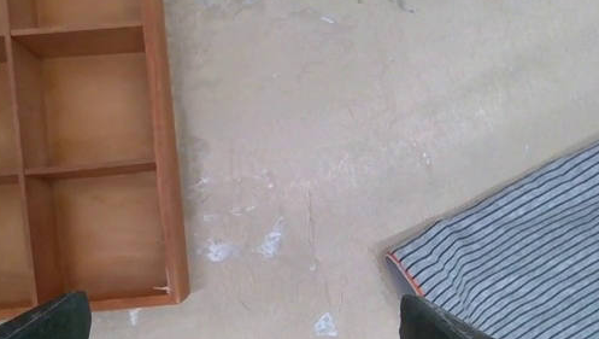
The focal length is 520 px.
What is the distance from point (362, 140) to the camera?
1.222 feet

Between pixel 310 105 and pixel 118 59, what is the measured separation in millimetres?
137

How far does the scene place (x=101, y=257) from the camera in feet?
1.144

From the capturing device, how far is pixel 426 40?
1.252 feet

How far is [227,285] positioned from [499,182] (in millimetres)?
206

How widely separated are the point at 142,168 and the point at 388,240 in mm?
176

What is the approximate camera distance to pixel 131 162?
1.030 feet

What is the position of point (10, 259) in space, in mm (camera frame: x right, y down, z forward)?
(-200, 62, 342)

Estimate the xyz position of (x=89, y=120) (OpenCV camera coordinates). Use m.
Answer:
(-0.146, -0.034, 0.356)

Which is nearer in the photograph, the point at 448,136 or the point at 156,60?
the point at 156,60

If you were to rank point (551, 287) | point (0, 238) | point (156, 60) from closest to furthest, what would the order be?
point (156, 60), point (0, 238), point (551, 287)

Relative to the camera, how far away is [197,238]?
359mm

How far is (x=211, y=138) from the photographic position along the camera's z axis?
0.365 metres

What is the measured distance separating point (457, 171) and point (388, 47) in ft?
0.328

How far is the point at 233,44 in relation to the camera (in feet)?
1.219

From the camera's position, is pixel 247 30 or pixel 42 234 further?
pixel 247 30

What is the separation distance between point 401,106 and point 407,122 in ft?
0.039

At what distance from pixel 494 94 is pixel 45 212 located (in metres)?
0.319

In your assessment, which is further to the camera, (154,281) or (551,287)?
(551,287)

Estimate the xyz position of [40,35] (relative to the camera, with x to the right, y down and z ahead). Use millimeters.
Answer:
(-159, -82, 317)

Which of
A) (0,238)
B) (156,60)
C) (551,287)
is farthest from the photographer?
(551,287)

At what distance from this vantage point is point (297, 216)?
365 millimetres

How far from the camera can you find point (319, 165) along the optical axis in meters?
0.369
